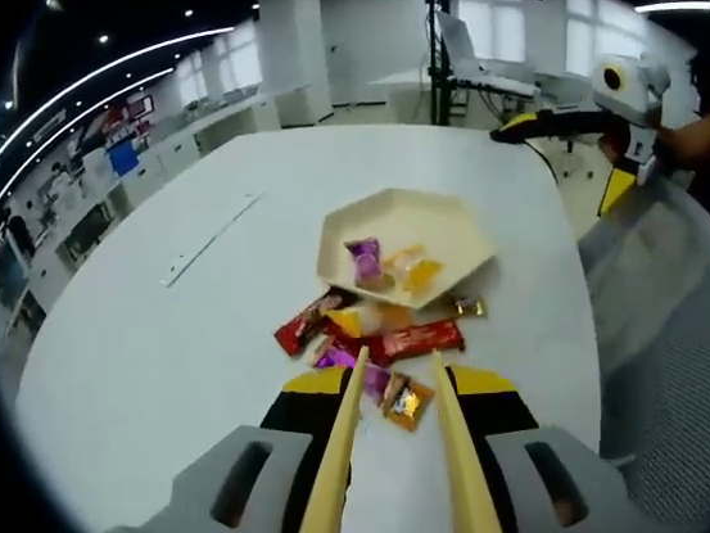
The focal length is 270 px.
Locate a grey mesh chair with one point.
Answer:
[683,370]

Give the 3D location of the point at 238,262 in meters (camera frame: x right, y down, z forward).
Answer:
(-0.178, -0.004, 0.385)

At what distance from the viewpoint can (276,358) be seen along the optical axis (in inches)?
10.21

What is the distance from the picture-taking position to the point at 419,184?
18.09 inches

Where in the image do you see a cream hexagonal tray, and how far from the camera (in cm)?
[452,221], 35.5 cm

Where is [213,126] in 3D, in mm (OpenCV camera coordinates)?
(-1826, -1665, 2716)

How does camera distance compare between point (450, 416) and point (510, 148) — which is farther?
point (510, 148)

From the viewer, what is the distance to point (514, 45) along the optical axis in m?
2.552

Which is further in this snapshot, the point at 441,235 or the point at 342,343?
the point at 441,235

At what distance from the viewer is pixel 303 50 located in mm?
3183

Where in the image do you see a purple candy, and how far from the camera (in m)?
[366, 258], 0.301 m

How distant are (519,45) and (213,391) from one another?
487.1cm

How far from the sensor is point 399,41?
3.255 m

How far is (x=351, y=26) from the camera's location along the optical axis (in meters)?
3.302

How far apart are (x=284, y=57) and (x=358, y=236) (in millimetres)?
4545

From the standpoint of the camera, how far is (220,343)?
0.926 ft

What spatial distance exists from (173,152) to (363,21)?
377.6 cm

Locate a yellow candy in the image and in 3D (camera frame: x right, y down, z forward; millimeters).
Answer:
(408,269), at (55, 3, 272)

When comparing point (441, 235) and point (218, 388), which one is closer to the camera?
point (218, 388)

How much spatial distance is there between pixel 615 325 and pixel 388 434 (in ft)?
0.920

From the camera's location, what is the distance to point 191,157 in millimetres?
1973
